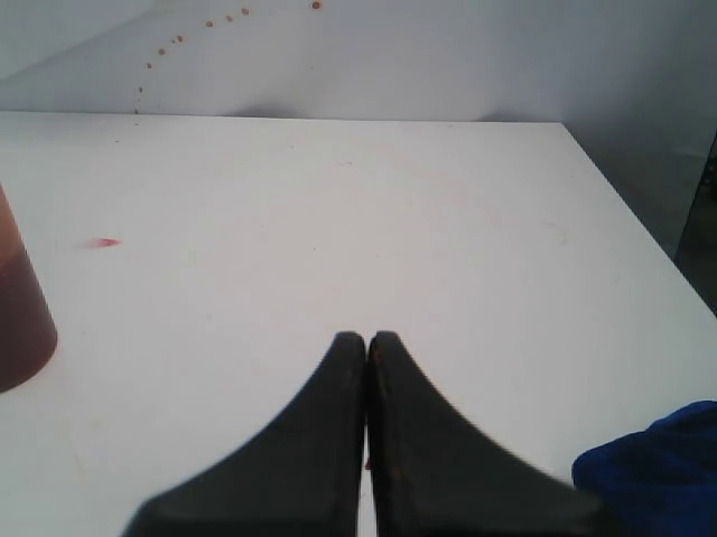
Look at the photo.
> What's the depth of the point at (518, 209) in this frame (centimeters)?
55.9 cm
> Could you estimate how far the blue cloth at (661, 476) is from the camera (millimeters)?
288 mm
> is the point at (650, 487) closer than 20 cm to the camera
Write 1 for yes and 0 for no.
0
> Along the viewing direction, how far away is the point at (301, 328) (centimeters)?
40.1 cm
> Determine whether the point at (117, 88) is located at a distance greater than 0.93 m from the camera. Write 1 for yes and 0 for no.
0
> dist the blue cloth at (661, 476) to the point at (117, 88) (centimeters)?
71.4 cm
